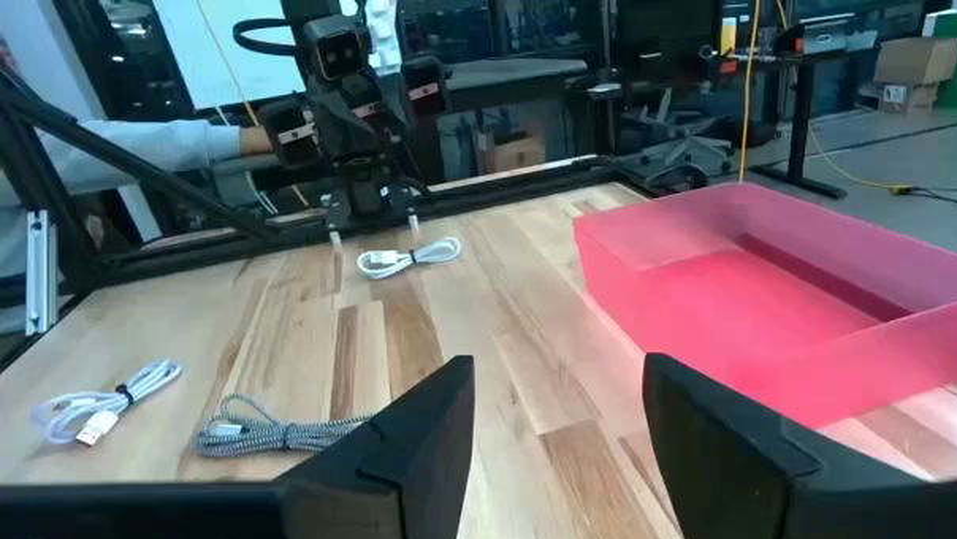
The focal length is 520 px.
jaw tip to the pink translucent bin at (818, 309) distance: 382 mm
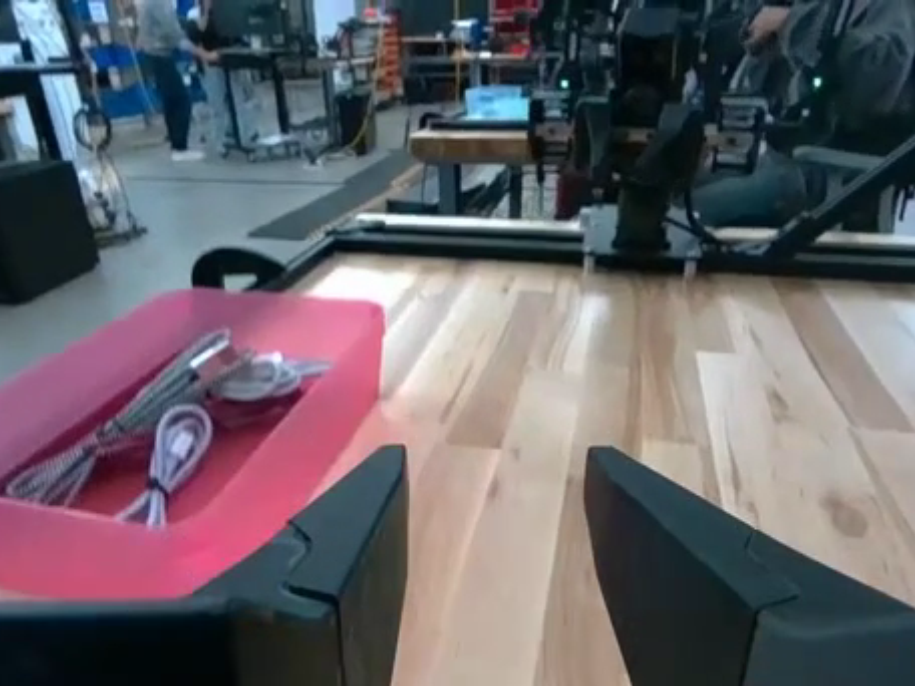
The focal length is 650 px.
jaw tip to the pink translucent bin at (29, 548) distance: 277 mm
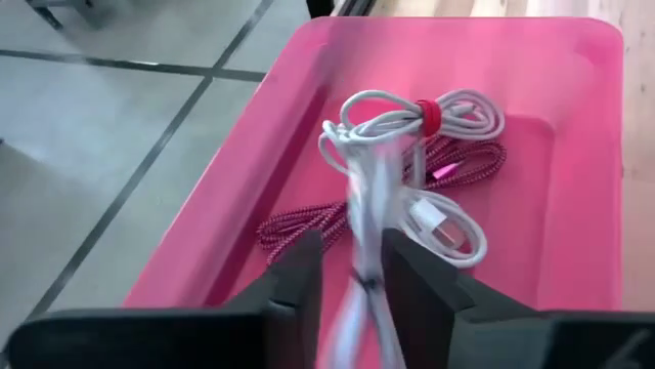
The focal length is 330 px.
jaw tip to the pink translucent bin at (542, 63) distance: 167 mm
